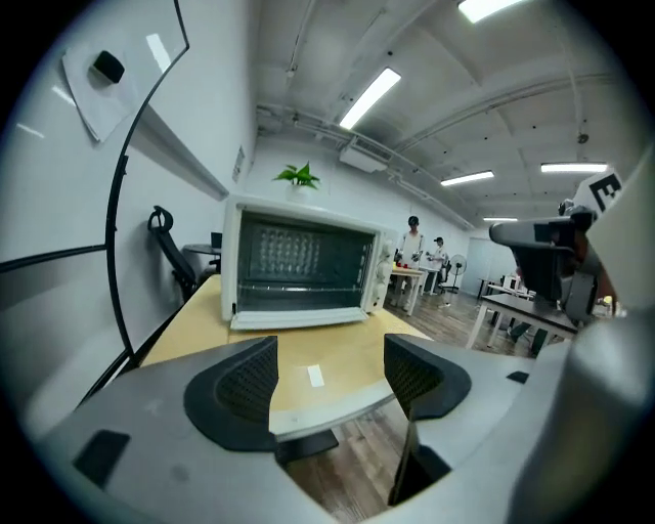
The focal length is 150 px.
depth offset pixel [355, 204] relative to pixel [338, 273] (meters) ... 2.92
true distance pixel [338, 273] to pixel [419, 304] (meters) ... 3.01
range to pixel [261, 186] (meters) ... 2.72
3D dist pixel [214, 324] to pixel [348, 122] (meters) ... 2.71
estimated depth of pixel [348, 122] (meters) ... 1.80
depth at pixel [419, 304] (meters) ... 2.83
